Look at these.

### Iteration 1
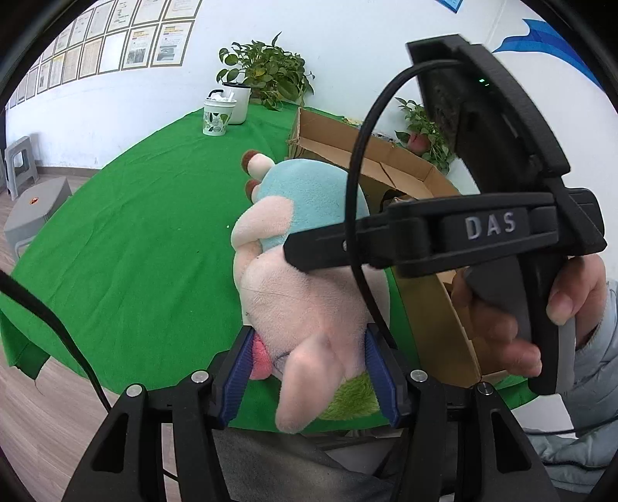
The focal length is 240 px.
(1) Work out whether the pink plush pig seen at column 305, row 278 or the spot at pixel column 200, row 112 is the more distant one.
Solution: That would be the spot at pixel column 200, row 112.
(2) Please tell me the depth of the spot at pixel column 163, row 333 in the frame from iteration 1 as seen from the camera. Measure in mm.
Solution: That's 191mm.
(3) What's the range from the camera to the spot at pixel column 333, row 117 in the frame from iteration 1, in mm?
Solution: Maybe 1278mm.

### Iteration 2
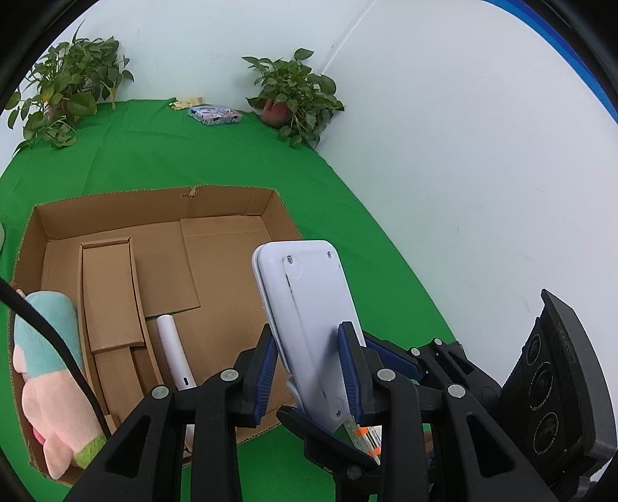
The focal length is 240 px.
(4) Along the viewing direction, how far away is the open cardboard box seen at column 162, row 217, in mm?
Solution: The open cardboard box seen at column 162, row 217 sits about 393mm away.
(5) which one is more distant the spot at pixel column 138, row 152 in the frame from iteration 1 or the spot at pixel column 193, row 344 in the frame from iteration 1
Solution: The spot at pixel column 138, row 152 in the frame from iteration 1.
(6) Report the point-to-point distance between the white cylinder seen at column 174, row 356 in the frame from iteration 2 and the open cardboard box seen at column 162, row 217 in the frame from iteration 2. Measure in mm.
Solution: roughly 277mm

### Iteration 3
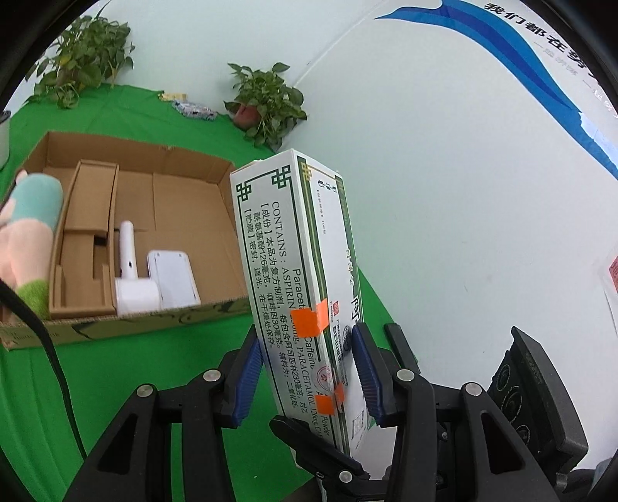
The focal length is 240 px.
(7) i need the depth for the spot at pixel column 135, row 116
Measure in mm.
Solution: Approximately 533mm.
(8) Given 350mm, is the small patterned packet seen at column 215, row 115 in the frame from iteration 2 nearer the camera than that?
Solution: no
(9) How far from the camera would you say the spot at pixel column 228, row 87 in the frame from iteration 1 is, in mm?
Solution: Depth: 517mm.
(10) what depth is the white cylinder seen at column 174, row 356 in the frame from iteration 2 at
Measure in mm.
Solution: Around 255mm.
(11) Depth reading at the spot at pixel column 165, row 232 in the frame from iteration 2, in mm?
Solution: 398mm.
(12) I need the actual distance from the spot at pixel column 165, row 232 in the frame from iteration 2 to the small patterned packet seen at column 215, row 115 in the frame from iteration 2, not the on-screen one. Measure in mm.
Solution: 686mm
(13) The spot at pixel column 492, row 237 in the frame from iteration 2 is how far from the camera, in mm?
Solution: The depth is 570mm.
